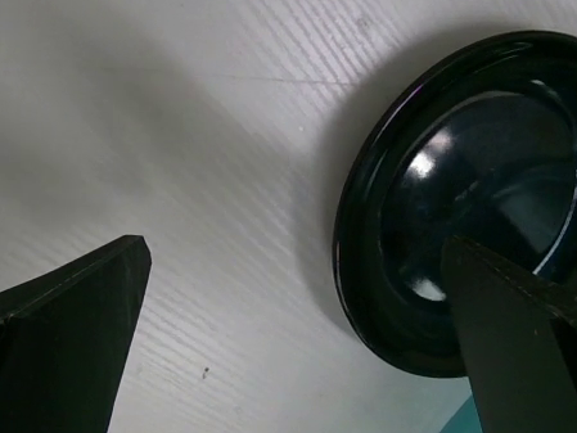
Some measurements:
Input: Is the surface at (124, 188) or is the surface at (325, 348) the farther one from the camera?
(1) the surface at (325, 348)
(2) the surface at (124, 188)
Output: 1
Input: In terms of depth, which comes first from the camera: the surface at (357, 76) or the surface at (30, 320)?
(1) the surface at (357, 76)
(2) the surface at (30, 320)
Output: 2
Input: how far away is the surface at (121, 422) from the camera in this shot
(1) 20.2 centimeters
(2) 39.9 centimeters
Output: 1
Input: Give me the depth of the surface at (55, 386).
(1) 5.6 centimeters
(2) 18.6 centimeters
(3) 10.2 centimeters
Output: 3
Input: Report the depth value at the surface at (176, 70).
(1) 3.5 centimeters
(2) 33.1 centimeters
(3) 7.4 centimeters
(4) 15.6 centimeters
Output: 4
